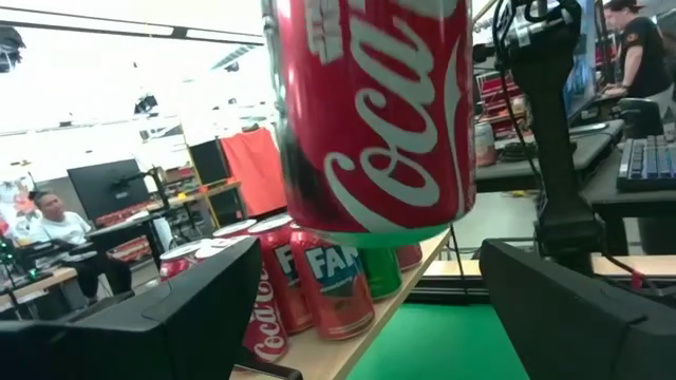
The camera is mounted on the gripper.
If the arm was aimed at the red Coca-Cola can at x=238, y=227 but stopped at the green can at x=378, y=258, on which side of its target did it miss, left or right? right
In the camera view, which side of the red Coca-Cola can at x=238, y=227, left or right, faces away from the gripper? left
